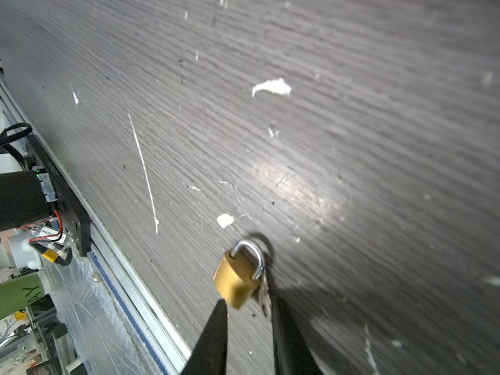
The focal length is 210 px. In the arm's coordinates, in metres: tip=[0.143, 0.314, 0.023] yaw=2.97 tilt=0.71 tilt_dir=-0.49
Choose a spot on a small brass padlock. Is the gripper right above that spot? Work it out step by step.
Small brass padlock: pixel (237, 278)
Going straight down, the gripper lands at: (260, 297)
Offset right in the image ≈ -0.005 m
Offset up in the image ≈ 0.013 m
Image right, in the arm's axes = (cos(yaw), sin(yaw)) = (cos(2.97), sin(2.97)) = (-0.985, 0.171)
Image up, in the arm's axes = (-sin(yaw), cos(yaw)) = (-0.171, -0.985)
Move = offset right × image right + offset up × image up = -0.005 × (-0.985, 0.171) + 0.013 × (-0.171, -0.985) = (0.003, -0.014) m
New position = tip + move = (0.143, 0.314) + (0.003, -0.014) = (0.146, 0.300) m
Distance to move = √(0.003² + (-0.014)²) = 0.014 m
Lined up (within 0.02 m)? 0.014 < 0.02, so yes
